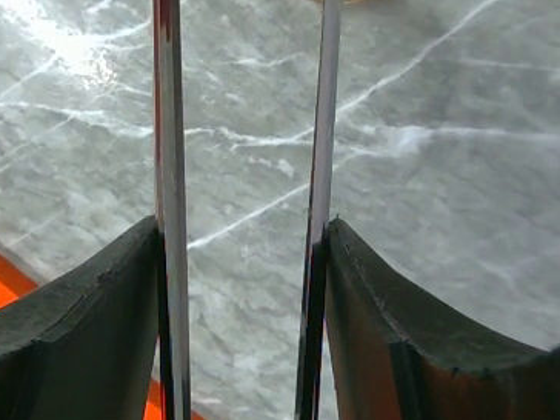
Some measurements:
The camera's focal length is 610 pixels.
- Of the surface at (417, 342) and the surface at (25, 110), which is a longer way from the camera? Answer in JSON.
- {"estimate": "surface at (25, 110)"}
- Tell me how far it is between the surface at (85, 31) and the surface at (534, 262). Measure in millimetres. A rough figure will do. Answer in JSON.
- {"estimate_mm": 226}
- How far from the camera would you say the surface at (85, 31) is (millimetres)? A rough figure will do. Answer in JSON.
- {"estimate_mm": 256}
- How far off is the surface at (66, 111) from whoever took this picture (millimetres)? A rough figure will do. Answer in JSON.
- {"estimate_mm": 270}
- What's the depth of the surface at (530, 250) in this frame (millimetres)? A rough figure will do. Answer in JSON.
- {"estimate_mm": 278}
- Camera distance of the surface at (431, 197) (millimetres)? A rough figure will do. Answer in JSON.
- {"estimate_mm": 272}
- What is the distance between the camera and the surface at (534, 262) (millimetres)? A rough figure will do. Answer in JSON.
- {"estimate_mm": 280}
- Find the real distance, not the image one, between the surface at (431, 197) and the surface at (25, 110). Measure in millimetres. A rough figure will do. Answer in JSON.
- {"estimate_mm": 189}
